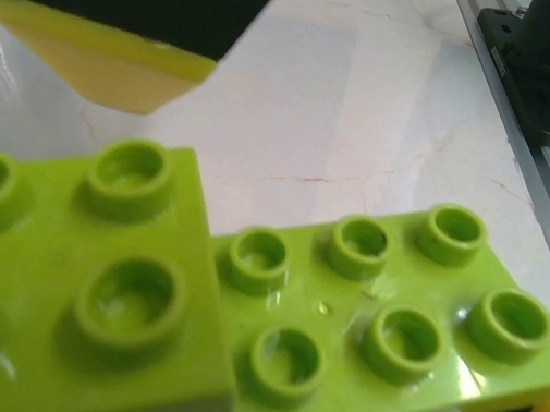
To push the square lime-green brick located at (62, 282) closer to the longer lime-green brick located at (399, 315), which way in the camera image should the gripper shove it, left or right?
Right.
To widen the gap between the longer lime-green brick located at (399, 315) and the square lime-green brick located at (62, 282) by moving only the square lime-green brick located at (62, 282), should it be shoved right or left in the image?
Left.
